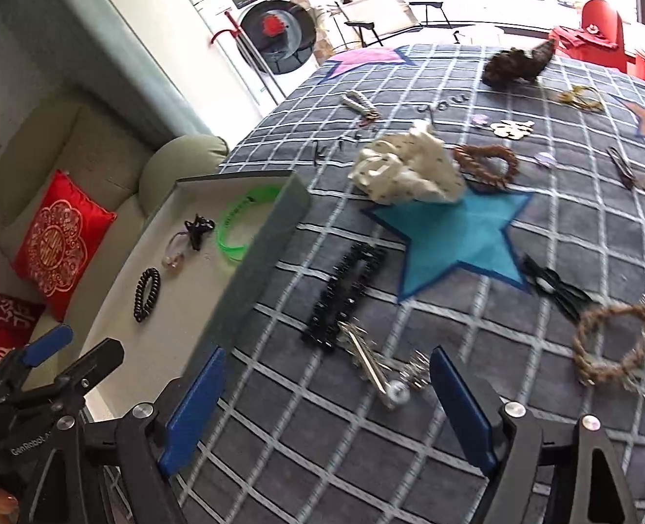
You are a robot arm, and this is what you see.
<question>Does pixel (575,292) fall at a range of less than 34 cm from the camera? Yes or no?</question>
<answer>yes</answer>
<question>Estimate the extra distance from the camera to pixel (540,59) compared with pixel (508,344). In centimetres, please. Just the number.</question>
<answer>6.7</answer>
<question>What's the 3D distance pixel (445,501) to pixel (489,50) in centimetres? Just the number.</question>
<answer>54.6</answer>
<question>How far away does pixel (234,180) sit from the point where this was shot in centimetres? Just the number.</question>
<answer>29.5</answer>
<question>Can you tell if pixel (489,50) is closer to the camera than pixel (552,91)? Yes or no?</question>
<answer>no</answer>
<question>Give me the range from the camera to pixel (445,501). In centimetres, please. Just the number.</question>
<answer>10.9</answer>
